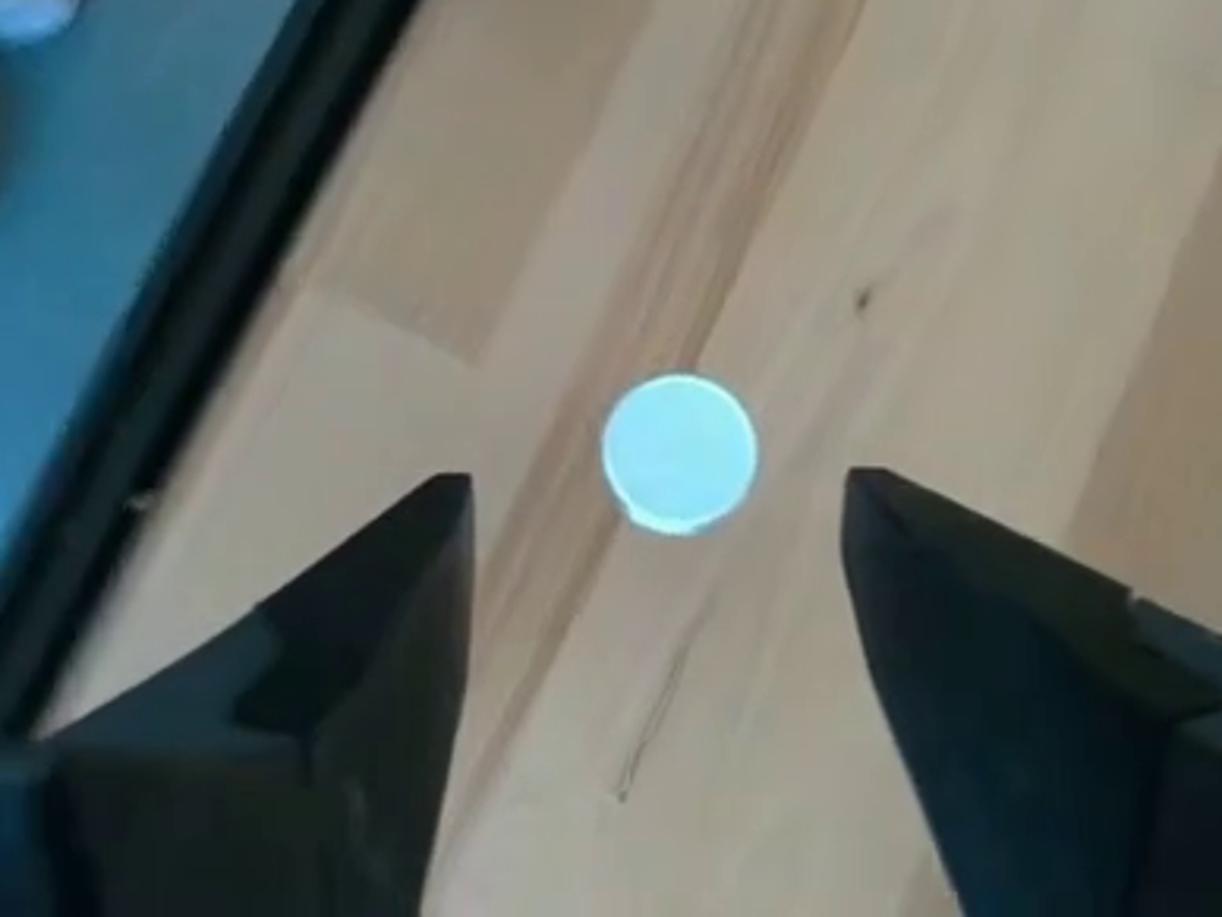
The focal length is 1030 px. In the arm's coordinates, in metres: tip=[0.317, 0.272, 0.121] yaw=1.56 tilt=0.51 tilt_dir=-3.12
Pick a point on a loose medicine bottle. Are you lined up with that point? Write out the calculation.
Loose medicine bottle: pixel (675, 452)
Spot straight below the gripper: (643, 512)
Gap right in the picture ≈ 0.005 m
Gap up in the picture ≈ 0.010 m
Picture right, in the arm's axes = (cos(yaw), sin(yaw)) = (cos(1.56), sin(1.56)) = (0.011, 1.000)
Picture up, in the arm's axes = (-sin(yaw), cos(yaw)) = (-1.000, 0.011)
Move = gap right × picture right + gap up × picture up = 0.005 × (0.011, 1.000) + 0.010 × (-1.000, 0.011) = (-0.010, 0.005) m
Goal = tip + move = (0.317, 0.272) + (-0.010, 0.005) = (0.307, 0.277) m
Length of the move = √((-0.010)² + 0.005²) = 0.011 m
Lined up (within 0.02 m)? 0.011 < 0.02, so yes
